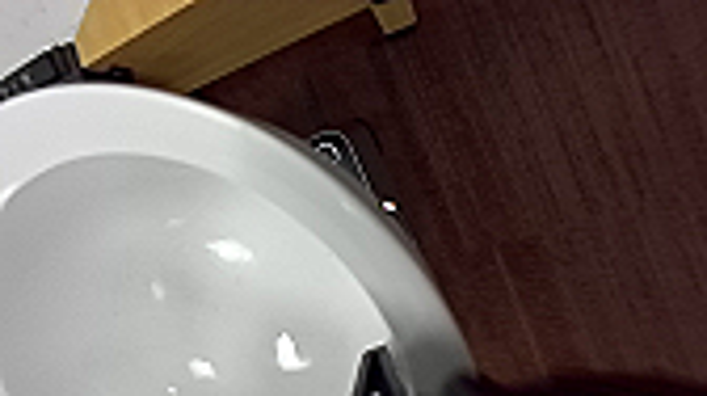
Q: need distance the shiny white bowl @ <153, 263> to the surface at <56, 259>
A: ~1.7 inches.
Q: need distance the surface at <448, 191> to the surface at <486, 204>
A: ~3.9 inches.
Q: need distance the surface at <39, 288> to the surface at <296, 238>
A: ~4.9 inches.
